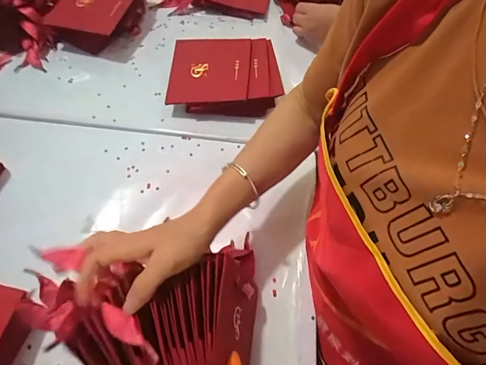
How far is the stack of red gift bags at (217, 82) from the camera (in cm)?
59.3
